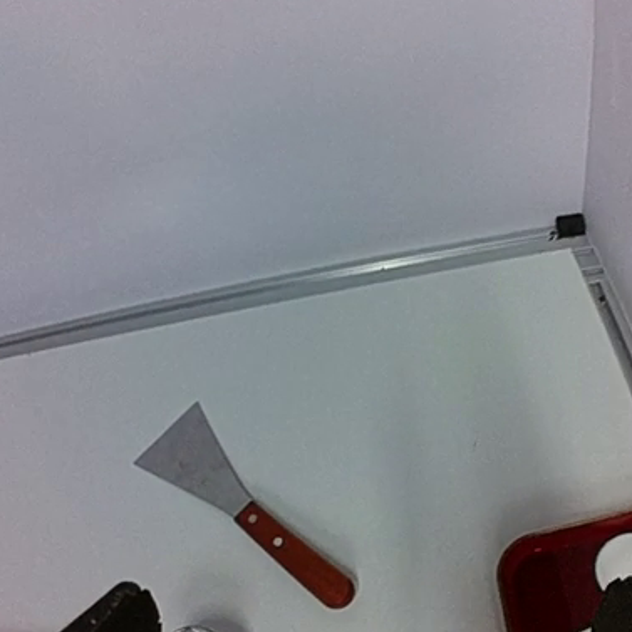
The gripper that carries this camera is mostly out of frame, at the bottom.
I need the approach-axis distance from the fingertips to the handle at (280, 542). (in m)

0.232

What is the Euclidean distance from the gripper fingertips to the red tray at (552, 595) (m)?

0.315

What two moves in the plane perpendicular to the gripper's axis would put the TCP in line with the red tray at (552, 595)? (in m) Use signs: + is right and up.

[0.115, -0.236]

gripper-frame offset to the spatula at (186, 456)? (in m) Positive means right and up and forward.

[-0.173, -0.231, 0.319]

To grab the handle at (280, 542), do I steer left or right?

left

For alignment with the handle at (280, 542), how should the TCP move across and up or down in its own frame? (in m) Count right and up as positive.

[-0.077, -0.240]

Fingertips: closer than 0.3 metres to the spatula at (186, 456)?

No.

